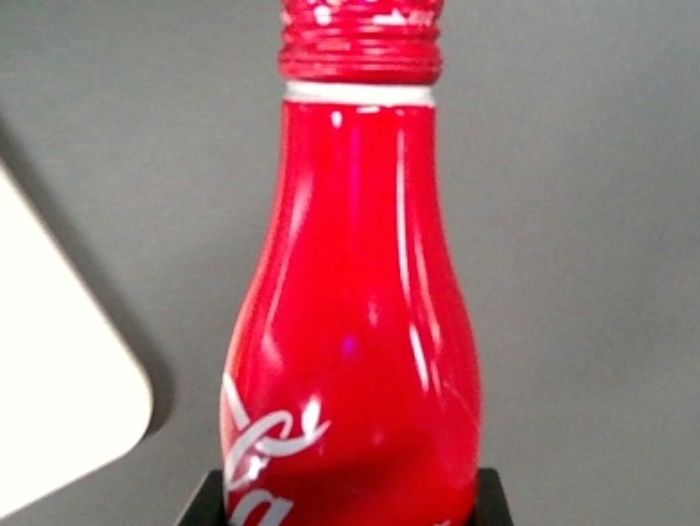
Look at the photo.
Report the depth value at the bottle near (352, 390). Measure in millimetres.
112

Tell me the distance between the camera and the point at (284, 169). Measure in millimetres.
119

How far into the scene is the point at (564, 79), counting from the camera? Measure in millimetres.
322

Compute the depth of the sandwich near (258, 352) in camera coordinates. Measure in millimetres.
no sandwich visible

